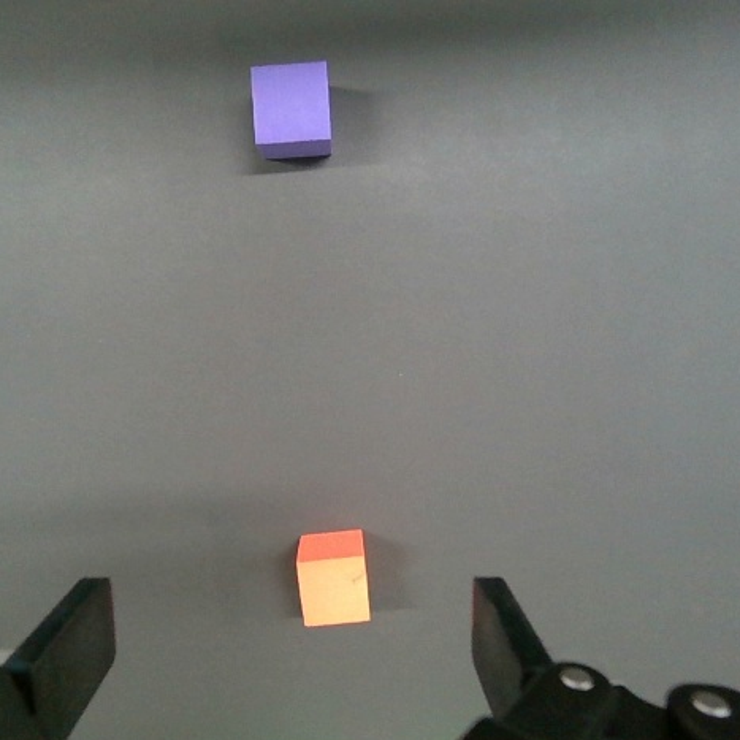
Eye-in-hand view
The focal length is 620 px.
Q: Is the breadth of the orange block at <328, 558> smaller than 14 centimetres?
(1) No
(2) Yes
A: 2
Q: Is the breadth of the purple block at <290, 91> smaller than 4 centimetres?
(1) No
(2) Yes
A: 1
Q: Tell me the distance from the viewpoint to the purple block at <290, 91>.
(1) 24.3 centimetres
(2) 97.1 centimetres
(3) 48.6 centimetres
A: 3
Q: how far away is the orange block at <328, 558> from the purple block at <290, 91>
(1) 25.1 centimetres
(2) 62.2 centimetres
(3) 39.5 centimetres
A: 3
